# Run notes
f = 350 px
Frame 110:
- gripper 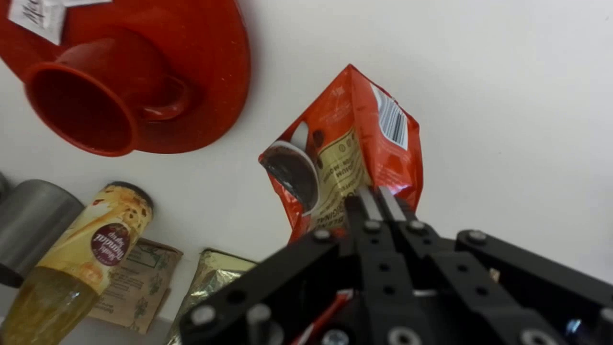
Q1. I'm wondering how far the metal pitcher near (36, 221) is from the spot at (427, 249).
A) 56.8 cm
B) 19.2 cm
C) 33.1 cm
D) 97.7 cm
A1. A

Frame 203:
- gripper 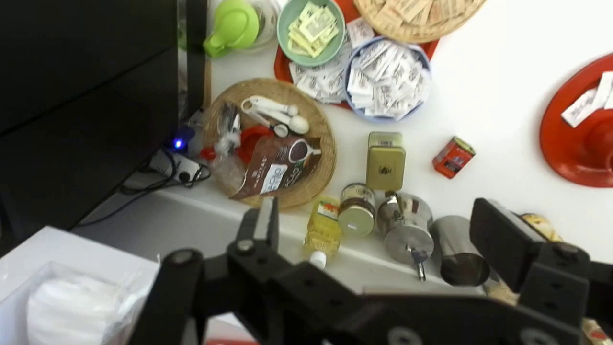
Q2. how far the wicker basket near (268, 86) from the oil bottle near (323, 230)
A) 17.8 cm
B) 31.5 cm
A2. B

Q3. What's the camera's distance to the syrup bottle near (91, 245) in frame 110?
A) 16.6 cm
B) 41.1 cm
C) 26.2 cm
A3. B

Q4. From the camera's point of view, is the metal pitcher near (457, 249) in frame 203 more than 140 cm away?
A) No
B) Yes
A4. A

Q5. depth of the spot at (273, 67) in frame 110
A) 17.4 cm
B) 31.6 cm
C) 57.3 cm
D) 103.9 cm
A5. B

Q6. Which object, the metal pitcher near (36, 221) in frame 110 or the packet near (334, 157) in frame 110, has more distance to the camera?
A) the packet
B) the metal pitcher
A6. B

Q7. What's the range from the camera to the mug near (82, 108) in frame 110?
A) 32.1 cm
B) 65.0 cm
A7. A

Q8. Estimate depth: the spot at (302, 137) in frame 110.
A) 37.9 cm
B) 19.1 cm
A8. B

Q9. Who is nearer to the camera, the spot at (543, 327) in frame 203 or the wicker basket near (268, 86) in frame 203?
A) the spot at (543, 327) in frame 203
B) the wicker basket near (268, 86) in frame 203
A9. A

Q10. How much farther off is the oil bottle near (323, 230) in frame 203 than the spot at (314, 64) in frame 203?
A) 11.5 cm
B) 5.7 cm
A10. A

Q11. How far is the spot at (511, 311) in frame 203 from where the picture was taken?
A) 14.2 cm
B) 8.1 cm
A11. B

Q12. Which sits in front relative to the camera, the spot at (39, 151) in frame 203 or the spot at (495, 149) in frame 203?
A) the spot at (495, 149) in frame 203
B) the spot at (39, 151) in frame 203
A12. B

